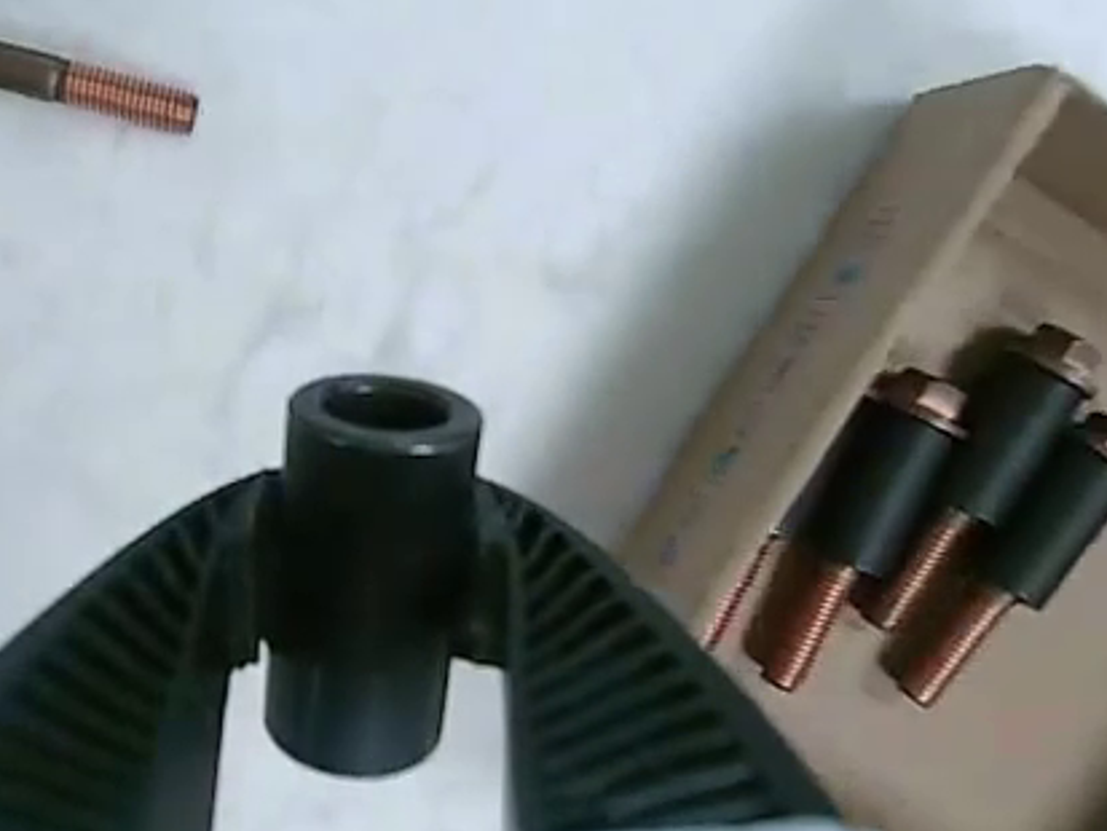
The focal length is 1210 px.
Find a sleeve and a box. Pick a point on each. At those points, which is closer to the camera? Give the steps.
Sleeve: at (373, 612), depth ≈ 12.2 cm
Box: at (802, 317), depth ≈ 24.4 cm
Compare the depths: 12.2 < 24.4
Closer: sleeve
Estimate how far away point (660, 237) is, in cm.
25.9
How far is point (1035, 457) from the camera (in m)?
0.25
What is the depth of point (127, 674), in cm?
9.9
